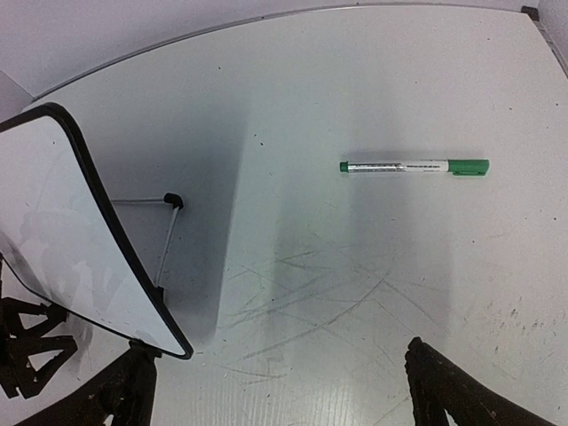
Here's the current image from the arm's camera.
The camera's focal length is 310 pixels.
* **sideways move to the green cap seen at <462, 168>:** right: 163 mm
* **fingertips to the green cap seen at <462, 168> along approach axis:** 168 mm
* **gripper-frame up/down to the green cap seen at <462, 168>:** up: 20 mm
